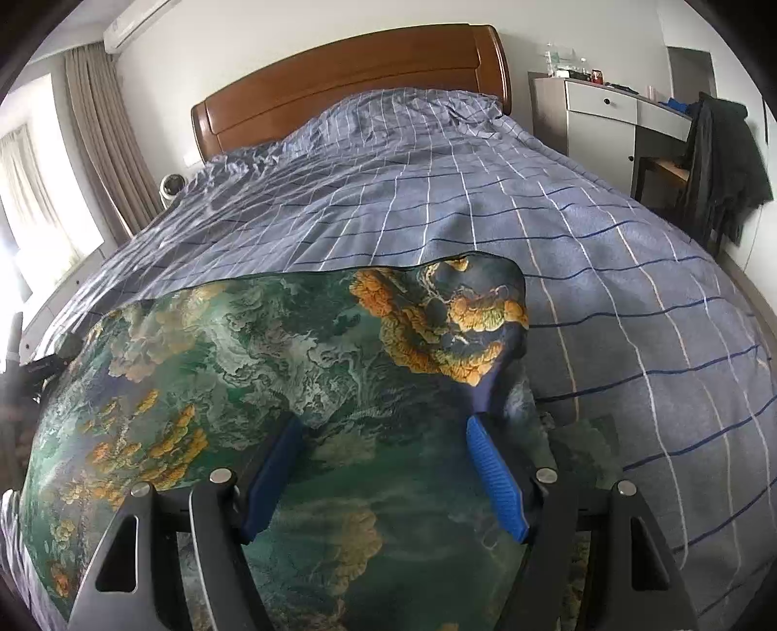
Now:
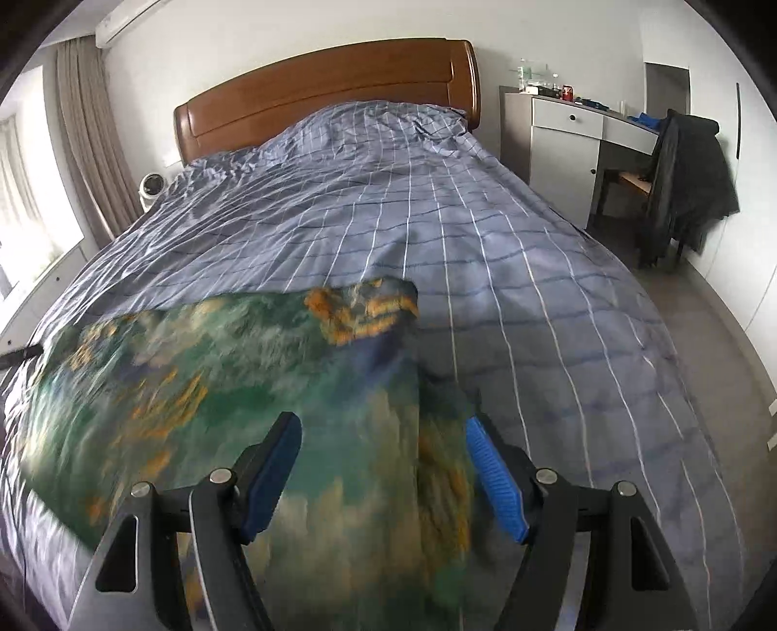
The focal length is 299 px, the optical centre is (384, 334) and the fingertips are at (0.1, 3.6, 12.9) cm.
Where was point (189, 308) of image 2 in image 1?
[183, 295]
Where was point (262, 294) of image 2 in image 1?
[284, 276]
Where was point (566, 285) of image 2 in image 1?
[672, 268]
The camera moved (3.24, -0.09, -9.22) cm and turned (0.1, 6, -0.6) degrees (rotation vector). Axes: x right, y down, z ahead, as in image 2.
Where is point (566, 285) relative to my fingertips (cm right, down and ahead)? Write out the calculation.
In image 1: (672, 268)
Lens distortion: too large to triangulate
Estimated depth ≈ 27.6 cm
Right of the camera ≈ 19.8 cm
Down from the camera ≈ -5.3 cm
From the fingertips = (right, down, depth) − fingertips = (19.8, -5.3, 27.6) − (0.1, 3.6, 12.9) = (19.7, -8.9, 14.7) cm
Is that point where the fingertips would close? no
